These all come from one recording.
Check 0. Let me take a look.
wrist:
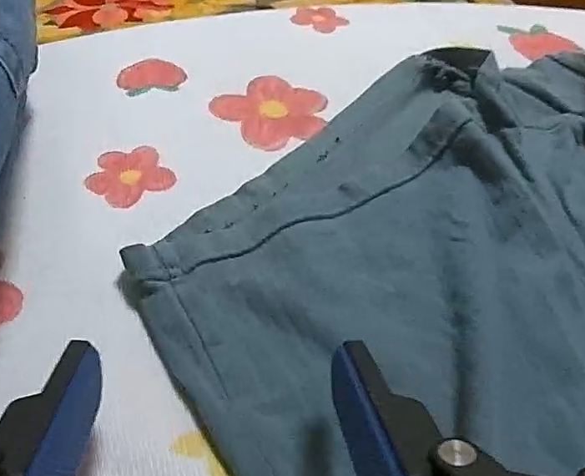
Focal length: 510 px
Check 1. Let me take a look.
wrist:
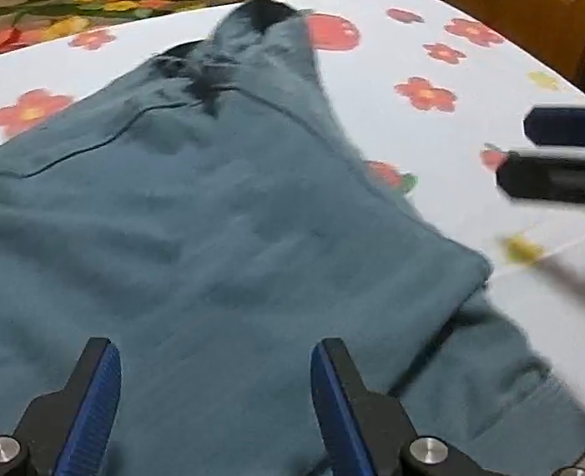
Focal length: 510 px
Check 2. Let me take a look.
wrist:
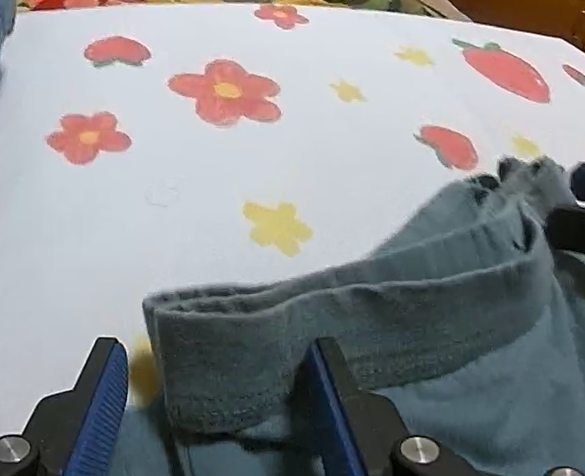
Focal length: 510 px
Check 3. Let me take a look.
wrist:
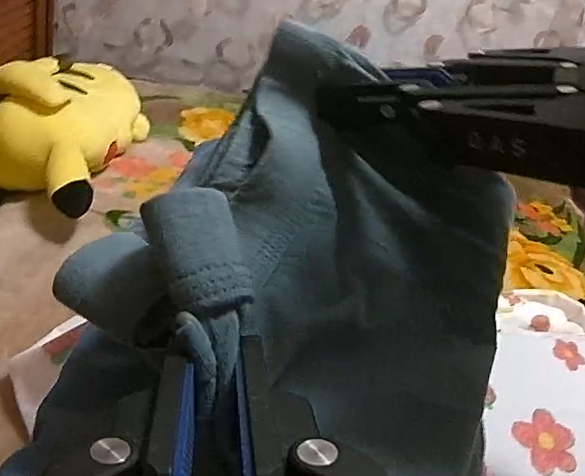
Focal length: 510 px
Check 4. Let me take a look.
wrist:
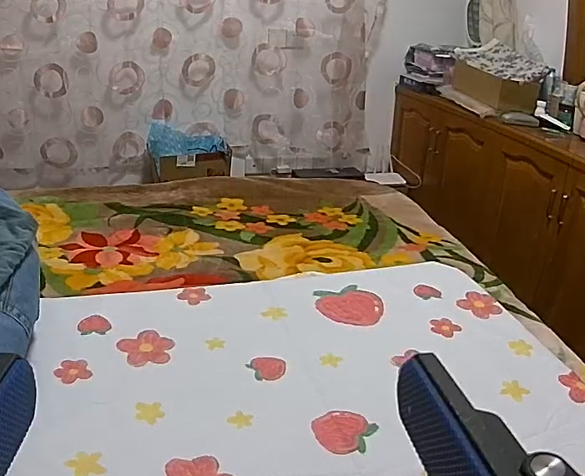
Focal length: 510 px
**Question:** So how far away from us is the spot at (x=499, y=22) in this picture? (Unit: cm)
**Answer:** 201.4 centimeters

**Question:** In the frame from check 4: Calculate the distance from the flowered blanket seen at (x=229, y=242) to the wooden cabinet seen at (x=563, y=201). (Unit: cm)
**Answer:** 108.7 centimeters

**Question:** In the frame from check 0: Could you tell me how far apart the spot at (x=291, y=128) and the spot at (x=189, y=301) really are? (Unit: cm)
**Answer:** 9.8 centimeters

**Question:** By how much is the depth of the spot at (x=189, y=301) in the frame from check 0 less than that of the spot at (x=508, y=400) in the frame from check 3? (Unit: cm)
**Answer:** 16.4 centimeters

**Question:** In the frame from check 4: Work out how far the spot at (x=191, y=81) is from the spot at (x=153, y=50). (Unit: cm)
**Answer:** 20.7 centimeters

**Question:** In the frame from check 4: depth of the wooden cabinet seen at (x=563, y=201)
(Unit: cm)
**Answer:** 153.1 centimeters

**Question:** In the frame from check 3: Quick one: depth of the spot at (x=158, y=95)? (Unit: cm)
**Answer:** 115.3 centimeters

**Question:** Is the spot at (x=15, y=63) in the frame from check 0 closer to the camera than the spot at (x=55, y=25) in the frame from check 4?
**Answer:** yes

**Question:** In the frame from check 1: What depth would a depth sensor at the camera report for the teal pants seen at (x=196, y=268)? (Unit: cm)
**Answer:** 20.2 centimeters

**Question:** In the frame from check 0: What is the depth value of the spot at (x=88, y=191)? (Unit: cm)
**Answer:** 18.5 centimeters

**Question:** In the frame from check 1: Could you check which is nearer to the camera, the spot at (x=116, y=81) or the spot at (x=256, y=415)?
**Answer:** the spot at (x=256, y=415)

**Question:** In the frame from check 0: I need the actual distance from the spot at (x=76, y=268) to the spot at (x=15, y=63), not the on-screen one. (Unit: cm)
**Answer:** 7.1 centimeters

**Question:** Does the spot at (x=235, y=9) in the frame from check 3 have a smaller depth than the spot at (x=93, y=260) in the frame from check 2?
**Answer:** no

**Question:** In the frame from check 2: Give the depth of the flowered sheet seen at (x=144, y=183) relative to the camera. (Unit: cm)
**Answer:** 18.9 centimeters

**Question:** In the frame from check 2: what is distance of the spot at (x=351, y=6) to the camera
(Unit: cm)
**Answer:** 104.3 centimeters

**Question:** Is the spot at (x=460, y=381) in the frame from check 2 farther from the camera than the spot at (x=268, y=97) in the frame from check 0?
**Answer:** no

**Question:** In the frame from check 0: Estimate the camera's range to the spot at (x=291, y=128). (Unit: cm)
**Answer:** 22.0 centimeters

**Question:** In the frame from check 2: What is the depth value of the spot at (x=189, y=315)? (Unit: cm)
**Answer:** 11.7 centimeters

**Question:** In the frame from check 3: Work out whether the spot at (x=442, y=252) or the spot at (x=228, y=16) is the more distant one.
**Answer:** the spot at (x=228, y=16)

